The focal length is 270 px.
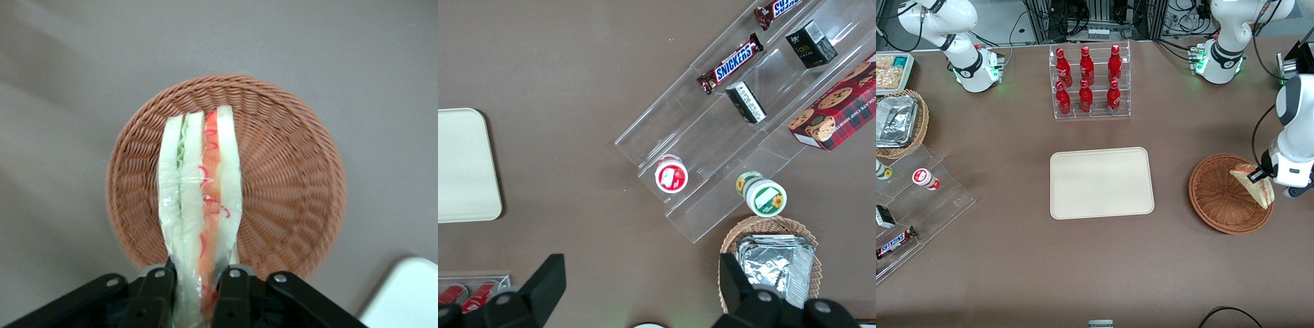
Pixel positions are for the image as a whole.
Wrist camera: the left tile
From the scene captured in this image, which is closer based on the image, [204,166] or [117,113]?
[204,166]

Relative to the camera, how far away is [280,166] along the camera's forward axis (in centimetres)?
35.3

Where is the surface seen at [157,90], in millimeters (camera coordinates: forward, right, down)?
(364, -87, -106)

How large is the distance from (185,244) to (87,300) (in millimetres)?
51

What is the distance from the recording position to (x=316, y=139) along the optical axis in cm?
30.2

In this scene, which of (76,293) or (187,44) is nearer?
(76,293)

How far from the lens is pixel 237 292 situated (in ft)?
0.330

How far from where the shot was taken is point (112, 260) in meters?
0.404

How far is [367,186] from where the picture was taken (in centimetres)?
36.4

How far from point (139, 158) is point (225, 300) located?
0.935ft

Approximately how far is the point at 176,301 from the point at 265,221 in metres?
0.257

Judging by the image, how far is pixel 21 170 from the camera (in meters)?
0.393

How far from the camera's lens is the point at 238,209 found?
15.0cm

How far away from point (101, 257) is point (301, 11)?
0.450 m

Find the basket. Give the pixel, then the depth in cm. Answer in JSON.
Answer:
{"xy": [287, 170], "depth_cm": 35.4}

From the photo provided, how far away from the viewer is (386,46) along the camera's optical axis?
33.8cm

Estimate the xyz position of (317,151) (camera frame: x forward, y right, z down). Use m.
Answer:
(0.315, 0.114, -0.019)

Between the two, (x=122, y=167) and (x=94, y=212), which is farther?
(x=94, y=212)

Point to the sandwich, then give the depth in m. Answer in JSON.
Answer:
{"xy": [201, 205], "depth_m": 0.147}
